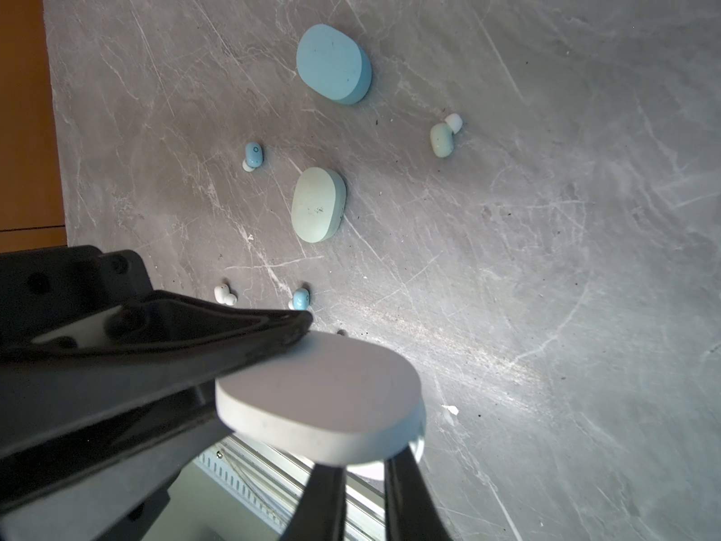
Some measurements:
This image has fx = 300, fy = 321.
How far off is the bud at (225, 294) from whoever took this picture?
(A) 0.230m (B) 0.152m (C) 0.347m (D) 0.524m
C

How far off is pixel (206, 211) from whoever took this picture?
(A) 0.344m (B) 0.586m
A

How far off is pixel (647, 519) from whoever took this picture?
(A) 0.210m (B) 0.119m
A

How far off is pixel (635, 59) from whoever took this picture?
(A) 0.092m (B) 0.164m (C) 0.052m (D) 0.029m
B

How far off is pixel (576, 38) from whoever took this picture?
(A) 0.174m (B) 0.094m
A

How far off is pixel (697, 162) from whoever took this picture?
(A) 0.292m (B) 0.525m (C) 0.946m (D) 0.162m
D

